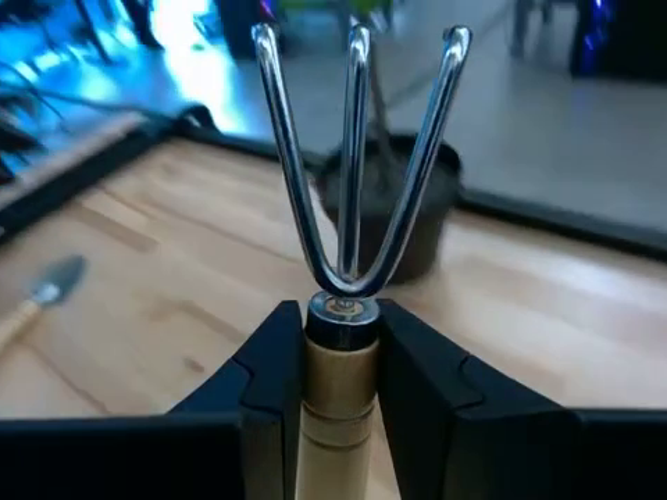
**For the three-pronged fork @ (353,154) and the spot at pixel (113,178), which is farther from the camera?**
the spot at pixel (113,178)

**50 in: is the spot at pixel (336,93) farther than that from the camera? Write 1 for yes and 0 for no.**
1

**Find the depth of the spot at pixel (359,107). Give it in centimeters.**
about 8.9 cm

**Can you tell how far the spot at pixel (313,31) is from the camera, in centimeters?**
about 350.9 cm

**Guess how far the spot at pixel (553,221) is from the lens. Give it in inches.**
about 16.6 in

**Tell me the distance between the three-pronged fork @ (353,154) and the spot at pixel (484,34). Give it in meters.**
about 3.597 m

